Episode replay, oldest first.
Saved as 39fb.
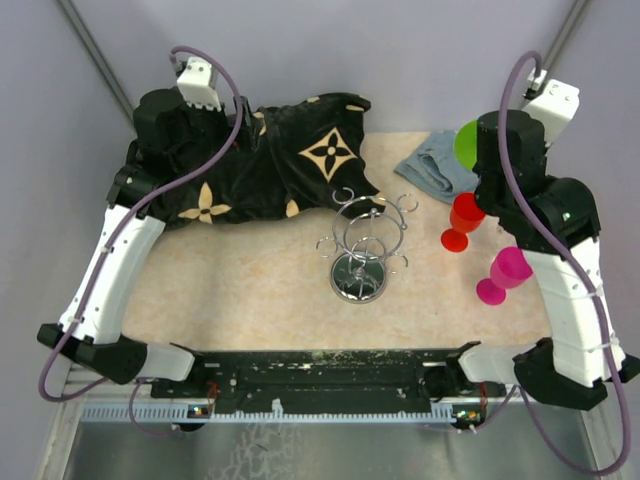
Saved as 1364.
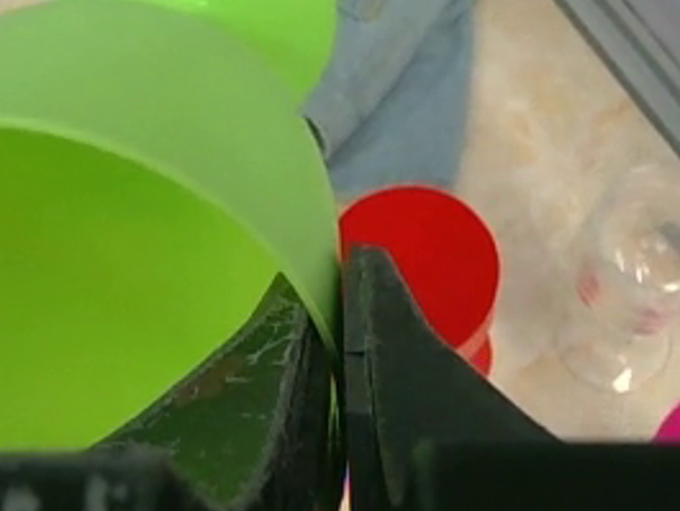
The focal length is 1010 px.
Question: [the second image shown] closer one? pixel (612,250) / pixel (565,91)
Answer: pixel (612,250)

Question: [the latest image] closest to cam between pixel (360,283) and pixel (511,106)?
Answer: pixel (360,283)

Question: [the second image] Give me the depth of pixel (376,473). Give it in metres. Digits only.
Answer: 0.071

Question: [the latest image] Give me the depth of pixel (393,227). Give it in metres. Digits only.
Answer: 0.475

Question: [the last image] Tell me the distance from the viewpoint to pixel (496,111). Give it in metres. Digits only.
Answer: 0.665

